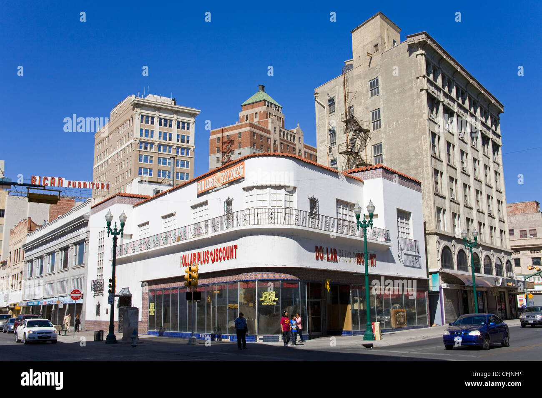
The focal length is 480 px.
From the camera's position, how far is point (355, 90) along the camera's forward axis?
4994 centimetres

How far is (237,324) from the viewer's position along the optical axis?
69.0ft

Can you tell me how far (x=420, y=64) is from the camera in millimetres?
43281

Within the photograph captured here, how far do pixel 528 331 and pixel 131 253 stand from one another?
27299mm

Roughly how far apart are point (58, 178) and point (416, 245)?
60.6 m

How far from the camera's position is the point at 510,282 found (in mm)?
49375

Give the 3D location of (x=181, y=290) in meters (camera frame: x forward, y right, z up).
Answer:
(30.45, -5.70, -5.86)

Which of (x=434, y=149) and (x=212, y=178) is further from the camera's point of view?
(x=434, y=149)

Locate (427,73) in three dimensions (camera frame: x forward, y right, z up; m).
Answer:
(44.19, 14.47, 11.58)

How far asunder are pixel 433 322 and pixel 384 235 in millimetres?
11801

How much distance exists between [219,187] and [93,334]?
17.3 metres

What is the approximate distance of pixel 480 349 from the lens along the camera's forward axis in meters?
18.2

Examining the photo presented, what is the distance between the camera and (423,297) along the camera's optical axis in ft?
115

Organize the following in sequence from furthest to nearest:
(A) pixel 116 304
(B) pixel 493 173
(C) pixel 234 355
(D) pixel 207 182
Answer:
(B) pixel 493 173, (A) pixel 116 304, (D) pixel 207 182, (C) pixel 234 355

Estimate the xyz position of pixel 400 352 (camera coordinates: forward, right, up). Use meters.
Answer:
(18.09, 4.90, -5.82)

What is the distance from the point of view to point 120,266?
124ft

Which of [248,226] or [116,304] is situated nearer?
[248,226]

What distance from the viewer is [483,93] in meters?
53.2

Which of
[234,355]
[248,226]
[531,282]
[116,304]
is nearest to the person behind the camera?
[234,355]

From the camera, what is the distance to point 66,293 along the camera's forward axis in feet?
156

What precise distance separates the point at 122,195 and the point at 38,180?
40.5 meters

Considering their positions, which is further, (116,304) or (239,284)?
(116,304)

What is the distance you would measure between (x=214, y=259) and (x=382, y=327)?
38.4 ft
